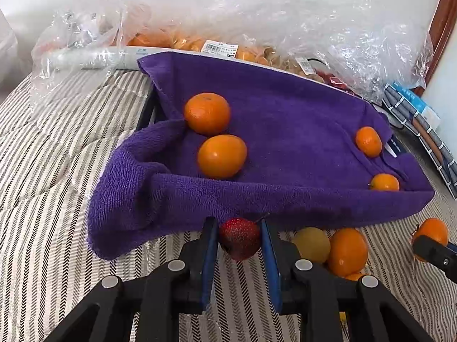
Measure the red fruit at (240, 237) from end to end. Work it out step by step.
Actual span ≈ 2.3 cm
Edges: (226, 221), (254, 253)
Apparent span = √((254 − 226)² + (253 − 221)²) = 43 px
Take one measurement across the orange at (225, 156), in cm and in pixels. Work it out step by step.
Actual span ≈ 3.5 cm
Edges: (197, 156), (246, 156)
Apparent span = 246 − 197 = 49 px
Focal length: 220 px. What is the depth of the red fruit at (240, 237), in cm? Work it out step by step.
Distance from the camera = focal length × actual span ÷ apparent span = 220 × 2.3 ÷ 43 = 11.8 cm
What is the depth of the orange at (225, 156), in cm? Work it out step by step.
Distance from the camera = focal length × actual span ÷ apparent span = 220 × 3.5 ÷ 49 = 15.7 cm
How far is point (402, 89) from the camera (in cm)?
43.2
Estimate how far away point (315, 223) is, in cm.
15.2
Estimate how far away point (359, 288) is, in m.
0.06
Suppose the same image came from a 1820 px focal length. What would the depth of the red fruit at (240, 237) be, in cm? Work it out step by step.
Distance from the camera = focal length × actual span ÷ apparent span = 1820 × 2.3 ÷ 43 = 97.3 cm
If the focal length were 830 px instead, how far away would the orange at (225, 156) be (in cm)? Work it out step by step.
Distance from the camera = focal length × actual span ÷ apparent span = 830 × 3.5 ÷ 49 = 59.3 cm
